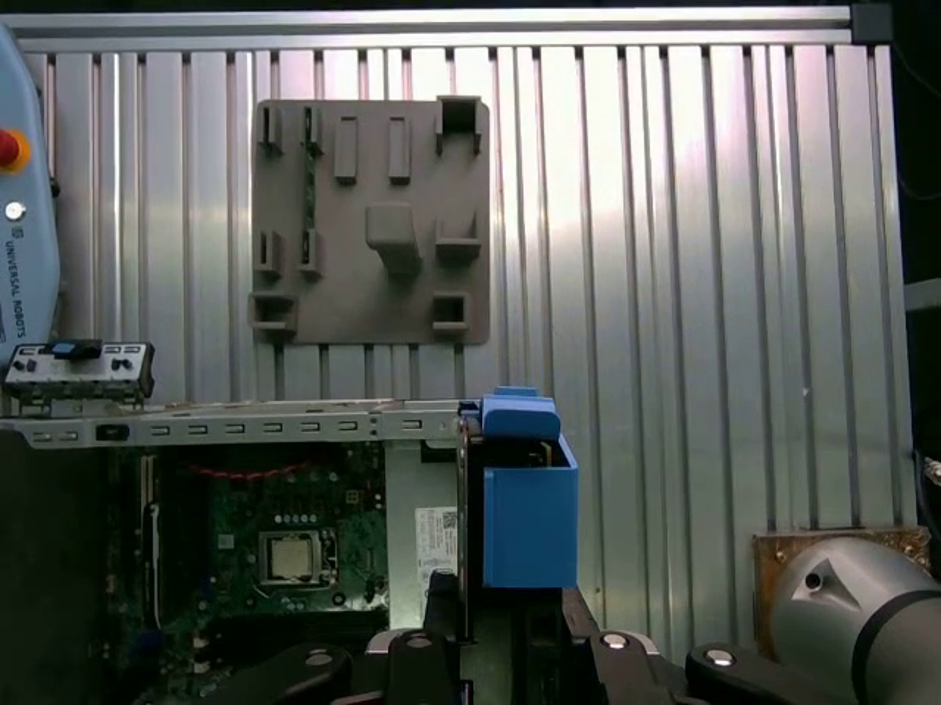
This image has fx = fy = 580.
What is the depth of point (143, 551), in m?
0.422
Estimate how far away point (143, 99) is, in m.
0.517
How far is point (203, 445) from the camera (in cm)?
35.6
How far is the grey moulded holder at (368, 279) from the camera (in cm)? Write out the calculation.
Actual span ≈ 21.4 cm
Edge pixels: (370, 102), (370, 342)
Span in pixels = 342 − 102 = 240 px
Distance from the camera = focal length × actual span / span in pixels = 580 × 21.4 / 240 = 51.7 cm
